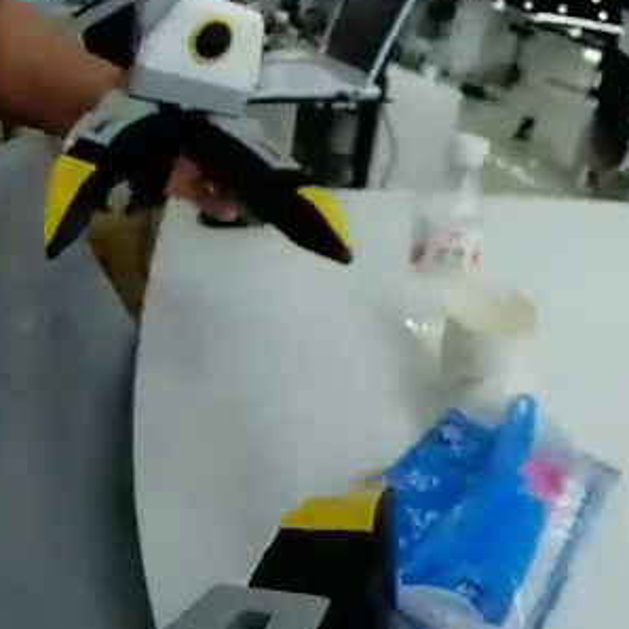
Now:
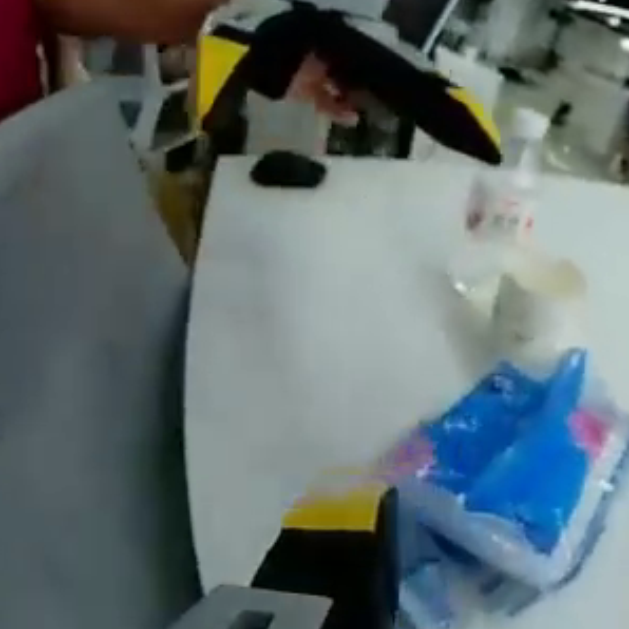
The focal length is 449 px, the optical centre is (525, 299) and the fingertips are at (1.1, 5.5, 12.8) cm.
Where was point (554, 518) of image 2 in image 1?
[507, 579]
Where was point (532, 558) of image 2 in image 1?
[482, 628]
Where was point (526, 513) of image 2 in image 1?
[476, 577]
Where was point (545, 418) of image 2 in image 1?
[495, 470]
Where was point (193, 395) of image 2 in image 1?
[141, 450]
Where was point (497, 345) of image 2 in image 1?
[445, 388]
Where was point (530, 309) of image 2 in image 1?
[477, 350]
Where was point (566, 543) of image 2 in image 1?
[521, 605]
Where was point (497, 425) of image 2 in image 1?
[444, 480]
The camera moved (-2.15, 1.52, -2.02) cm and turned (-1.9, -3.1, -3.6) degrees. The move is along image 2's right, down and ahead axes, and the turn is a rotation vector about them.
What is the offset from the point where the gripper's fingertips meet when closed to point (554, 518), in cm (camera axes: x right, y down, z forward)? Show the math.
Same point in image 1: (507, 579)
Lens distortion: too large to triangulate
Estimated depth ≈ 20.0 cm
Right of the camera ≈ 1.4 cm
Down from the camera ≈ 10.7 cm
From the fingertips = (right, down, depth) - fingertips = (1.4, 10.7, 20.0) - (1.1, 5.5, 12.8) = (0.3, 5.2, 7.2) cm
Would closing now pinch that exact spot? no
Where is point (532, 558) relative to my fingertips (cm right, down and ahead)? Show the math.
Same point in image 1: (482, 628)
Lens distortion: too large to triangulate
Estimated depth ≈ 17.2 cm
Right of the camera ≈ 0.3 cm
Down from the camera ≈ 11.3 cm
From the fingertips = (right, down, depth) - fingertips = (0.3, 11.3, 17.2) - (1.1, 5.5, 12.8) = (-0.8, 5.8, 4.4) cm
Would closing now pinch that exact spot? no
